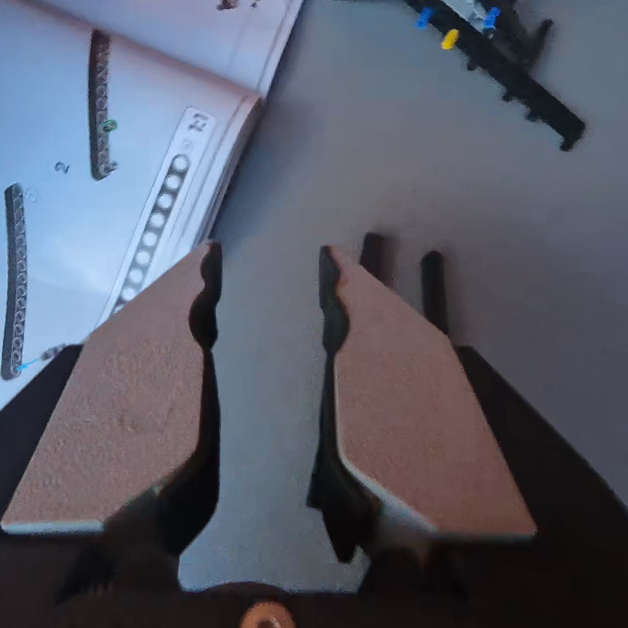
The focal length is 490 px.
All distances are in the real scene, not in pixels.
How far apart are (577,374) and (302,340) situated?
129mm

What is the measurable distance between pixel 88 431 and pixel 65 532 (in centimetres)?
1.6

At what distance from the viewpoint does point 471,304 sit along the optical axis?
0.23 metres

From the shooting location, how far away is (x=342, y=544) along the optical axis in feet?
0.64

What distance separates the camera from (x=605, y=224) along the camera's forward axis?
0.841ft

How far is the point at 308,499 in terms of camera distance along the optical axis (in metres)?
0.20

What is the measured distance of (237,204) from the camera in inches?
8.58

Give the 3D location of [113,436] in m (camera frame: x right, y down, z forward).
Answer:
(-0.032, 0.019, 0.074)

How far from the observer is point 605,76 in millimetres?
275

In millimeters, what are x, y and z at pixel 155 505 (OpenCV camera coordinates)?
(-22, 26, 66)

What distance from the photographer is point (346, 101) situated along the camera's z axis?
0.24 metres

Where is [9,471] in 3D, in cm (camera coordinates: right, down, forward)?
(-4.4, 2.3, 6.8)

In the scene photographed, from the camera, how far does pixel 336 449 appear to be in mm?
75

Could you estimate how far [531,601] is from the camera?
60 millimetres
